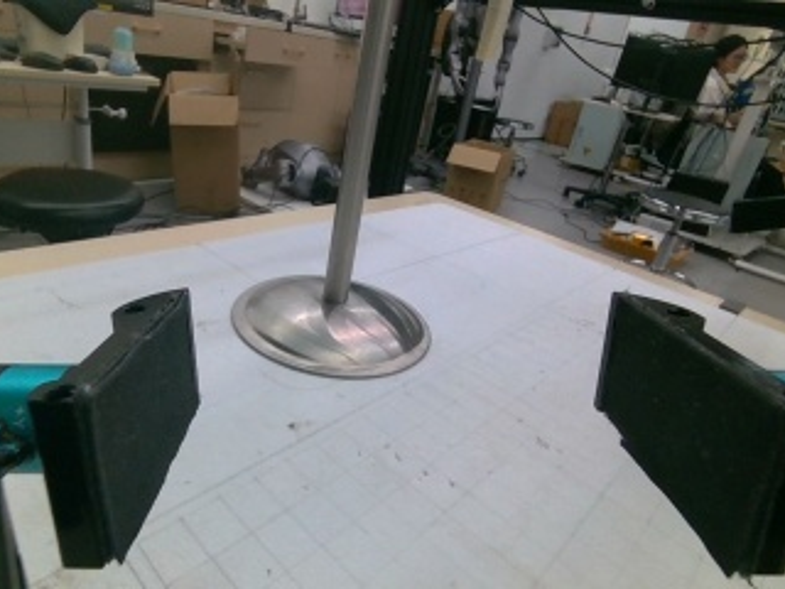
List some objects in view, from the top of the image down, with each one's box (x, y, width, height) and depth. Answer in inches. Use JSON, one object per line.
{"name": "metal stand", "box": [231, 0, 198, 378], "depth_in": 15.1}
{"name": "black computer monitor", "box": [613, 34, 101, 69], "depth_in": 128.8}
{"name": "brown cardboard box", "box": [155, 71, 85, 145], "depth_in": 83.3}
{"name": "brown cardboard box", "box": [545, 101, 36, 46], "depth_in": 186.4}
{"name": "white cabinet", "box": [562, 101, 64, 71], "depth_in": 152.4}
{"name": "brown cardboard box", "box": [444, 140, 69, 71], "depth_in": 117.4}
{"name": "black office chair", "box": [640, 172, 89, 115], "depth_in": 79.5}
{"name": "brown cardboard box", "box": [601, 228, 91, 42], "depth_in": 107.9}

